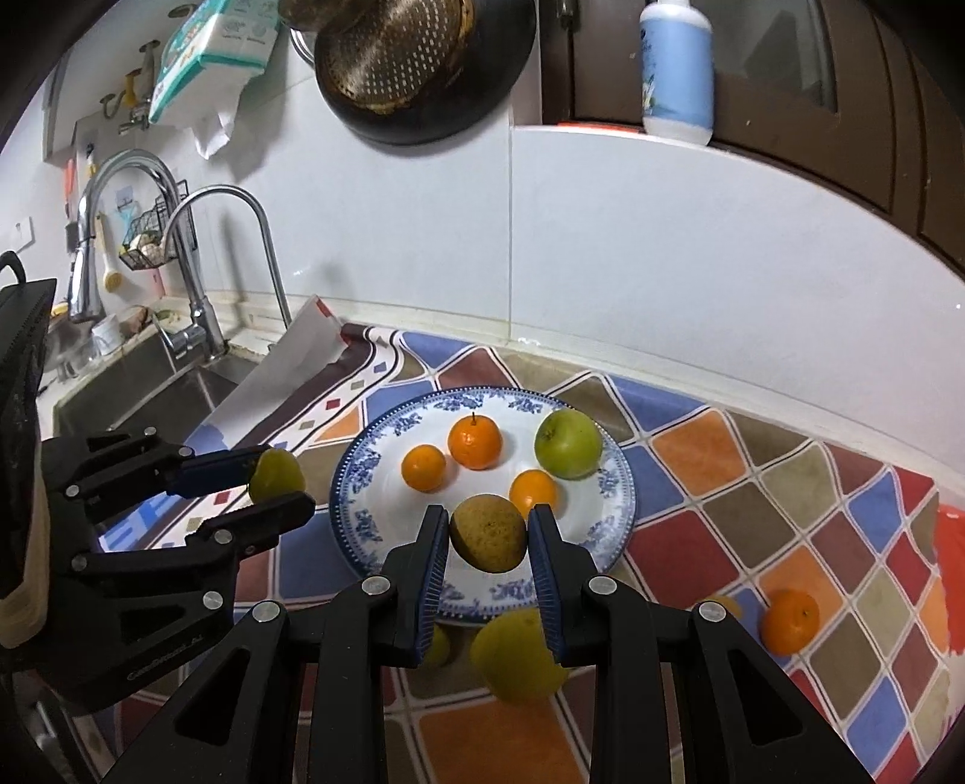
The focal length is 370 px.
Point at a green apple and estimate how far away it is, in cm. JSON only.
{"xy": [567, 445], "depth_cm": 24.9}
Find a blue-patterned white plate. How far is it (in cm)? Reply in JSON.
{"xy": [377, 512], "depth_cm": 24.3}
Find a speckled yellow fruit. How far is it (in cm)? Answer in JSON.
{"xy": [511, 654], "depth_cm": 13.8}
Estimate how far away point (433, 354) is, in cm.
37.0
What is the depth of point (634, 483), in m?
0.27
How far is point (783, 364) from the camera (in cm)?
24.4
